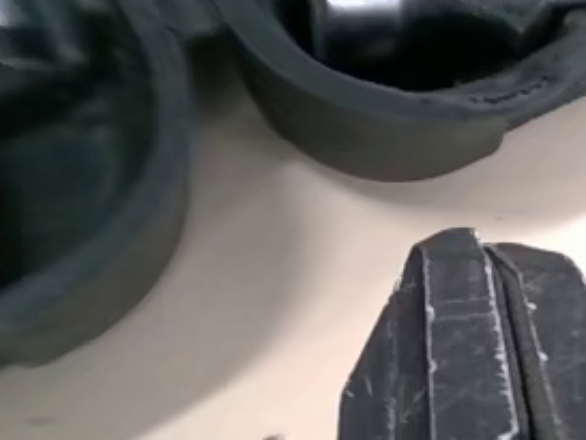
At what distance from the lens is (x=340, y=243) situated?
0.145 m

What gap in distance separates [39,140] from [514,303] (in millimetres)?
93

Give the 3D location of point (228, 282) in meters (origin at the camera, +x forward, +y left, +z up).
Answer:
(0.141, 0.010, -0.010)

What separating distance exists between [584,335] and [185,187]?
2.85 inches

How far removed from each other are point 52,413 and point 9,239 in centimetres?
2.8

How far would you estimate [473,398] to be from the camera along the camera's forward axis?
2.59 inches

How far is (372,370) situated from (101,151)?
0.080 m

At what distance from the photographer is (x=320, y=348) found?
136mm

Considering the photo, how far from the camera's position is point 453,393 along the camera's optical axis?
0.218ft

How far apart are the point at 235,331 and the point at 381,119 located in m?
0.041

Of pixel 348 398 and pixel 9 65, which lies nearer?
pixel 348 398

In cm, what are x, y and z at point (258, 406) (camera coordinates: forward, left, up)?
(13.2, 0.5, -2.9)

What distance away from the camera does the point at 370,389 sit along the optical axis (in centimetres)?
7.1

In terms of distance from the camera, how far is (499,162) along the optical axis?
0.153 m

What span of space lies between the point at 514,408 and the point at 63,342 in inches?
3.23

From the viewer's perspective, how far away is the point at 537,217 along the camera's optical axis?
0.484ft

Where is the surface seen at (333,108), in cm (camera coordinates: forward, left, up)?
(12.8, -0.6, 1.7)

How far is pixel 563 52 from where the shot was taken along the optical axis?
0.447ft

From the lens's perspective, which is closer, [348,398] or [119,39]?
[348,398]

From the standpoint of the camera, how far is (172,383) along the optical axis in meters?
0.133

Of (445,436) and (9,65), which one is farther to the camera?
(9,65)
